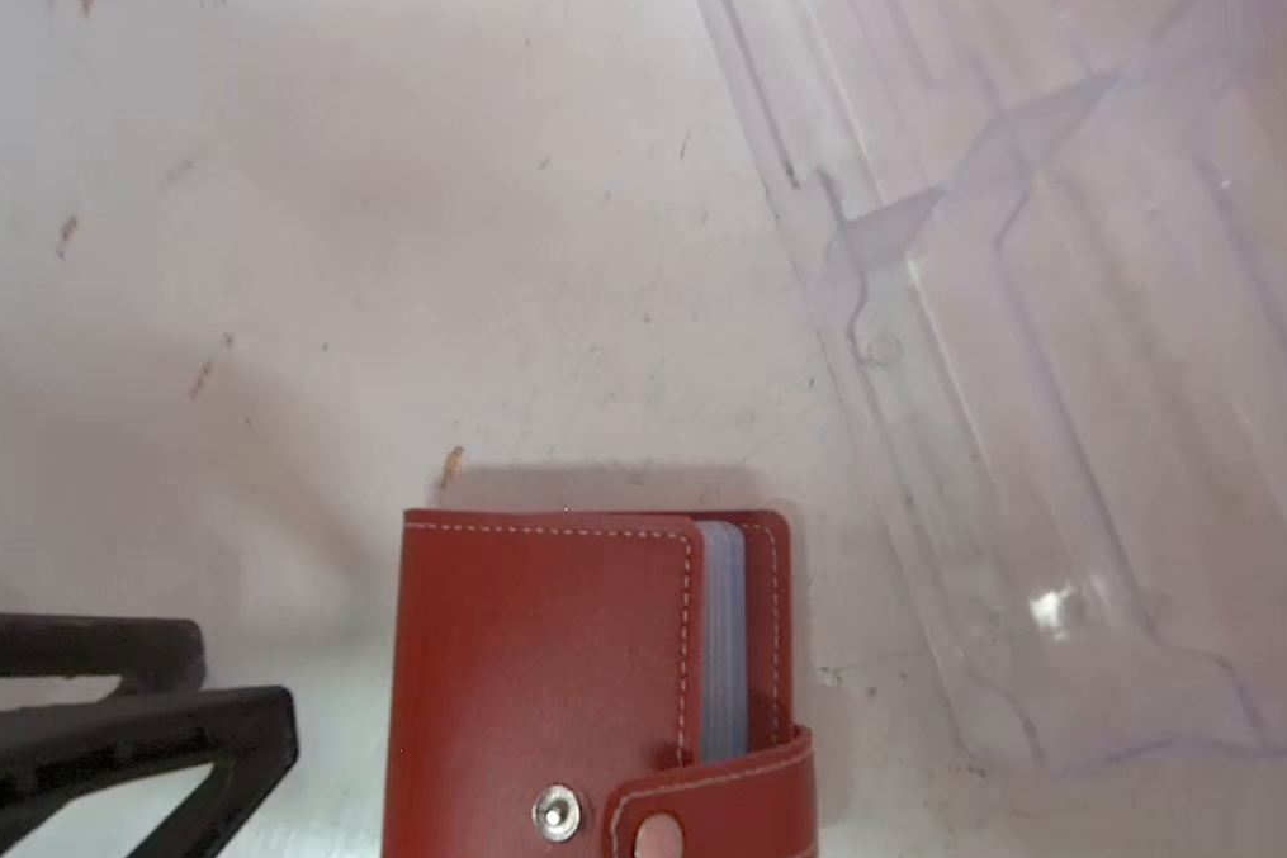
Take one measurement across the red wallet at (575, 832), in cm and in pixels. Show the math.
Actual size ≈ 8.3 cm
Endpoints: (385, 820), (815, 848)
Apparent size = √((815 − 385)² + (848 − 820)²) = 431 px
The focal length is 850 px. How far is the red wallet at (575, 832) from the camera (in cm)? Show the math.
Depth = focal length × actual size / apparent size = 850 × 8.3 / 431 = 16.4 cm
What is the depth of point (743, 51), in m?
0.204
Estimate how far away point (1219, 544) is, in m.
0.172
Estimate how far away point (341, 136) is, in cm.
21.6
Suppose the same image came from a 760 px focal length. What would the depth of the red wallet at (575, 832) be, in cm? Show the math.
Depth = focal length × actual size / apparent size = 760 × 8.3 / 431 = 14.6 cm
